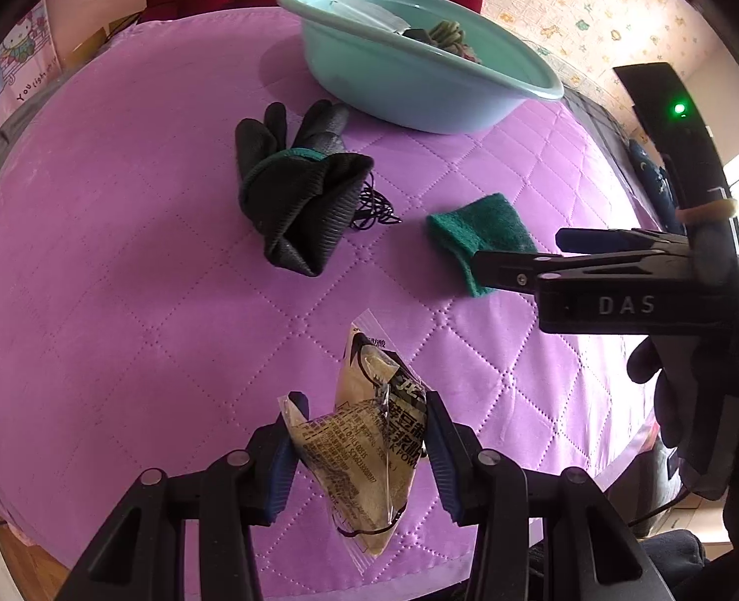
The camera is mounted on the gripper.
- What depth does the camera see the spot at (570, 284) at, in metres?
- 0.085 m from the camera.
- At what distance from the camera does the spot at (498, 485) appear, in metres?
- About 0.061 m from the camera.
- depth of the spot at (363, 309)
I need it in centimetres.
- 16.9 cm.
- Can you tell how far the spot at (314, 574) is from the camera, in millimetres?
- 111 mm or so.
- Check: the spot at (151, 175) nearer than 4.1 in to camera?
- No.
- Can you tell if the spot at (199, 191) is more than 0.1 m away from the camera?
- Yes.
